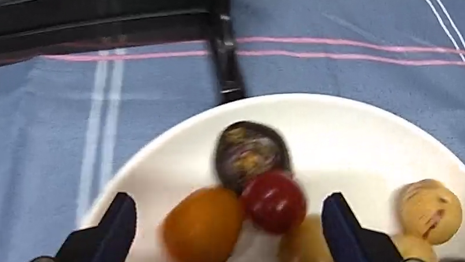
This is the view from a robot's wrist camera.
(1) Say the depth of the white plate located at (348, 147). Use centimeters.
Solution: about 20.8 centimeters
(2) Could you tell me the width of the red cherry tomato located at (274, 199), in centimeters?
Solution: about 2.8 centimeters
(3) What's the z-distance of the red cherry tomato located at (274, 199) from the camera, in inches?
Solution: about 6.4 inches
